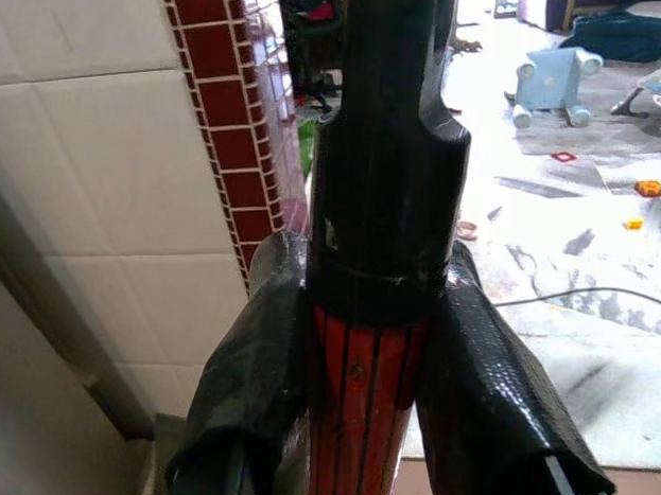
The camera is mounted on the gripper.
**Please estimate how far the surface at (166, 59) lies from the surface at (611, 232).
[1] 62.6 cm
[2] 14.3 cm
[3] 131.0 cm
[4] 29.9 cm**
3

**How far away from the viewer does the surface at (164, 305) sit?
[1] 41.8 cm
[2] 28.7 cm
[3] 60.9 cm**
3

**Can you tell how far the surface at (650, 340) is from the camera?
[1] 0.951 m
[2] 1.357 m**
1

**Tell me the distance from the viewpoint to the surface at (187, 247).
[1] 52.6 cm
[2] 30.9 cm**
1

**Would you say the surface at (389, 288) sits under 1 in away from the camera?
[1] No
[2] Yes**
1

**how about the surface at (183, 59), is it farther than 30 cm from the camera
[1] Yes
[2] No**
1

